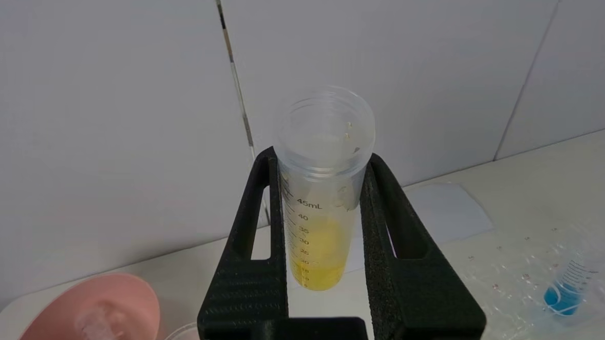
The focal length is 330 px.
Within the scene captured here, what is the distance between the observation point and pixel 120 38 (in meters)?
0.294

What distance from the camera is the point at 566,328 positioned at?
0.375 m

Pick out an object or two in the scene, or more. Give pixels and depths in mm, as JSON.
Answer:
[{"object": "tube", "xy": [321, 202], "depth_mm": 114}]

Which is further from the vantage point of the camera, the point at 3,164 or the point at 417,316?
the point at 3,164

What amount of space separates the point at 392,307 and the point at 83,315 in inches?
17.47

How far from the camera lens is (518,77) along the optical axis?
18.55 inches

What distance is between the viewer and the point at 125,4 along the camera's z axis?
27.8 cm

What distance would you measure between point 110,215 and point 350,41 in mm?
361

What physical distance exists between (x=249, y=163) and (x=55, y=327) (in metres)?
0.291

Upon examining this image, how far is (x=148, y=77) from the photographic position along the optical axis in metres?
0.323

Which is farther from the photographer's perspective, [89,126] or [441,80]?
[441,80]

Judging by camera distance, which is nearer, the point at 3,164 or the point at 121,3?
the point at 121,3

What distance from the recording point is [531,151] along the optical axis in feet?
1.922

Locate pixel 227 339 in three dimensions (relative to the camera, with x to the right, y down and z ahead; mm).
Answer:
(-15, 35, 67)

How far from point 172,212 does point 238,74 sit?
21.5 centimetres

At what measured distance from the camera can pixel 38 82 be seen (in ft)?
0.969

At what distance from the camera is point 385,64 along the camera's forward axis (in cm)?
39.5

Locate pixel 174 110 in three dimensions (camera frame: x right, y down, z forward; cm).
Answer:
(-13.9, -6.4, 35.3)
